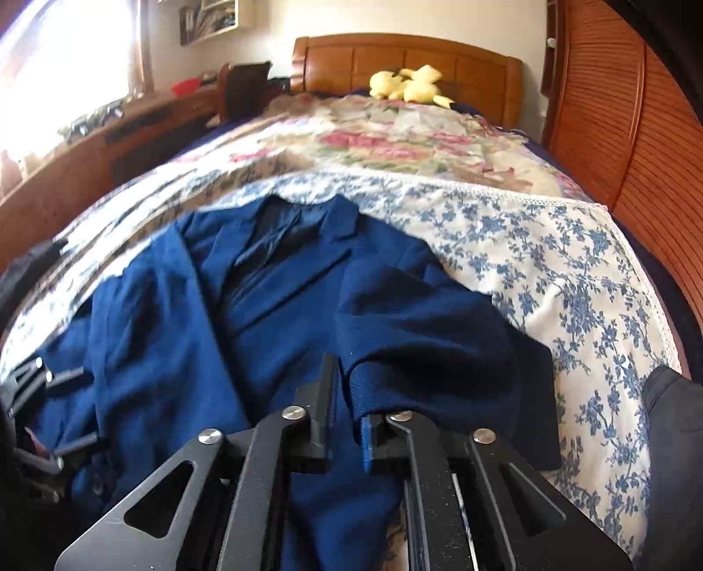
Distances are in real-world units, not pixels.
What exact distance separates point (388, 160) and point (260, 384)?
60.0 centimetres

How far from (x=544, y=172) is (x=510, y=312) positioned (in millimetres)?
515

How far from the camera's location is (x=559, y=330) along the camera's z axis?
23.8 centimetres

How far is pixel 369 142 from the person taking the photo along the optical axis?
761 millimetres

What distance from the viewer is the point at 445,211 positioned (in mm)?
423

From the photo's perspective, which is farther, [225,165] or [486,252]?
[225,165]

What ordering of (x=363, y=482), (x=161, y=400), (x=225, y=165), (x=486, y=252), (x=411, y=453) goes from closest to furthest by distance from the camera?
(x=411, y=453) → (x=363, y=482) → (x=161, y=400) → (x=486, y=252) → (x=225, y=165)

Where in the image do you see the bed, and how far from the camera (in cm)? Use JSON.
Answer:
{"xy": [549, 246], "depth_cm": 34.5}

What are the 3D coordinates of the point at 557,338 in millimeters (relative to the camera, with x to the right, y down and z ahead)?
(241, 53, 232)

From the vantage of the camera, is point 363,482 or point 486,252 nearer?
point 363,482

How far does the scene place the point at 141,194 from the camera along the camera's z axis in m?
0.541

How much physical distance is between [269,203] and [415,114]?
3.382ft

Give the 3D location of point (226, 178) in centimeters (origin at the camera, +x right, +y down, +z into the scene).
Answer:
(-25.0, -24.1, 50.3)

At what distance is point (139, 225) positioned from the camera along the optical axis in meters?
0.402

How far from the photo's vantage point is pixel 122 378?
17.9 cm

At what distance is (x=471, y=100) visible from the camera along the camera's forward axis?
1139 millimetres

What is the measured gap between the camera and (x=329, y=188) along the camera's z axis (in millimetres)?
487

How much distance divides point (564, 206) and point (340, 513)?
0.608 m
